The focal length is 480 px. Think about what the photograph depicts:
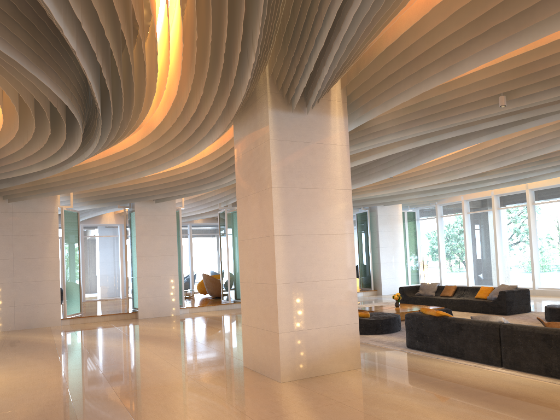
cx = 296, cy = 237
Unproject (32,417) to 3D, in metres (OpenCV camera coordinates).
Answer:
(-2.83, 1.93, 5.20)

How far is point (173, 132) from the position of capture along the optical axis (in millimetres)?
8378

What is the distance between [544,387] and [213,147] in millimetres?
7554

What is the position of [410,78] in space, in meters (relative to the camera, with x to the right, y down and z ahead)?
(1.39, -1.94, 5.91)

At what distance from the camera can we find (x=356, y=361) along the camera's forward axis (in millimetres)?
6712

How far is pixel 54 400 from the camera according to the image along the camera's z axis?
5.87 metres

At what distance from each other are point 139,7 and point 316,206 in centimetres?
314

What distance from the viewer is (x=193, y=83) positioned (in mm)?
7017

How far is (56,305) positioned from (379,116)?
425 inches

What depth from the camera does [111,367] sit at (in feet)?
25.1

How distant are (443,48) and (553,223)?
12318 mm

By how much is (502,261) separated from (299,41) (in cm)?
1441

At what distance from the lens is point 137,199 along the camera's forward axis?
47.5 feet

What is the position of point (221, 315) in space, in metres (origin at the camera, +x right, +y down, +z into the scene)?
(-2.24, 2.31, 14.39)

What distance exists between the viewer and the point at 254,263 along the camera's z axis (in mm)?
6819

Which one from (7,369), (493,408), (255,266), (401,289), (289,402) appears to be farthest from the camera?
(401,289)

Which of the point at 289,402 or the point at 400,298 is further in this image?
the point at 400,298

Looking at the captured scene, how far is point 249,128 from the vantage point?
22.5 ft

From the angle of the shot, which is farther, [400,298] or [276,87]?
[400,298]

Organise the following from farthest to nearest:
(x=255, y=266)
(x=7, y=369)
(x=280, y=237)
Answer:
(x=7, y=369), (x=255, y=266), (x=280, y=237)

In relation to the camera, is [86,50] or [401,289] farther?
[401,289]

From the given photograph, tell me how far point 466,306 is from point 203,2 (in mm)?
9603

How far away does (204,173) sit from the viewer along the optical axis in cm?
1194
